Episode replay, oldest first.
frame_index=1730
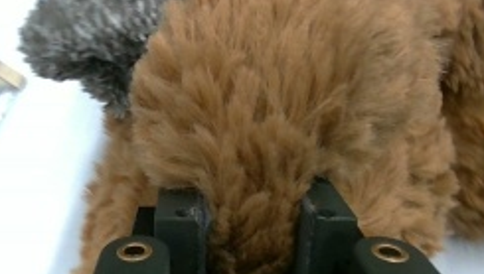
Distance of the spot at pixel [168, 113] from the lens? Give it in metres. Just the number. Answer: 0.088
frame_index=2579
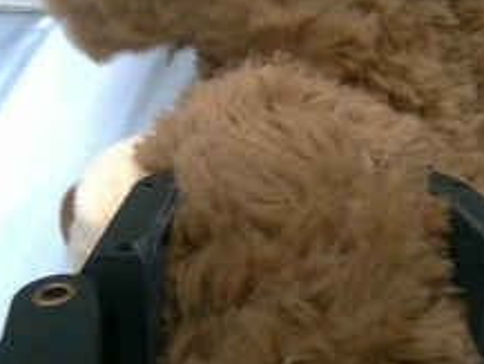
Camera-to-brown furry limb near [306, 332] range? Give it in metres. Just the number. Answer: 0.077
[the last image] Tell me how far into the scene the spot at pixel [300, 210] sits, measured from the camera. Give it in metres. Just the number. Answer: 0.082
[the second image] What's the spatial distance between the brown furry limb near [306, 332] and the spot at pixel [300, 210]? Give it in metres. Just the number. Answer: 0.020
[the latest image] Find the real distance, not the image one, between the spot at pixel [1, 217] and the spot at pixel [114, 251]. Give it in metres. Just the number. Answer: 0.195
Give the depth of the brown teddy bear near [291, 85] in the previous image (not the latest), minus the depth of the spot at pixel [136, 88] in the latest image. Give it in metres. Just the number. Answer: -0.183
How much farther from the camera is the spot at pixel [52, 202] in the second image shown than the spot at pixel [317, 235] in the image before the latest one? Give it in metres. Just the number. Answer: 0.163
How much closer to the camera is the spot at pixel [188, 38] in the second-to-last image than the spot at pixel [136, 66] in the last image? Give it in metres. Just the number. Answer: 0.191
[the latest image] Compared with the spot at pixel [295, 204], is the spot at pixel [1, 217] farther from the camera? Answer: yes
